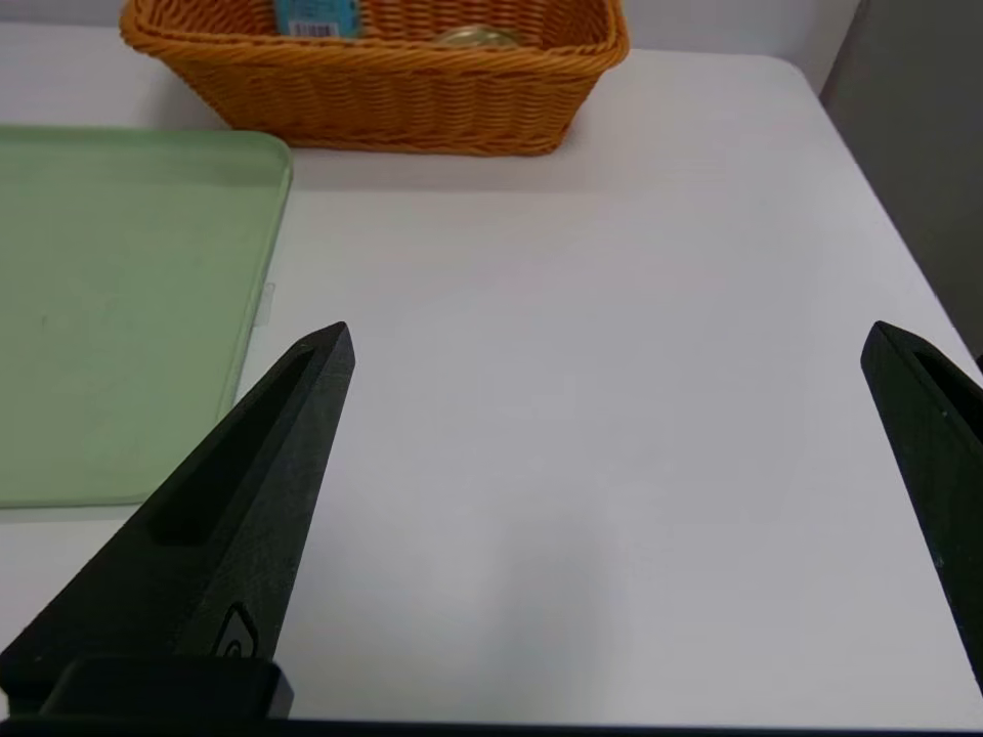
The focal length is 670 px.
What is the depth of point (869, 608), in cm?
28.2
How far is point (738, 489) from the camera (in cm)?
31.1
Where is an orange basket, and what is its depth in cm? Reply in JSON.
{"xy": [390, 90], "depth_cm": 39.6}
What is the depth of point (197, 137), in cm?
42.1
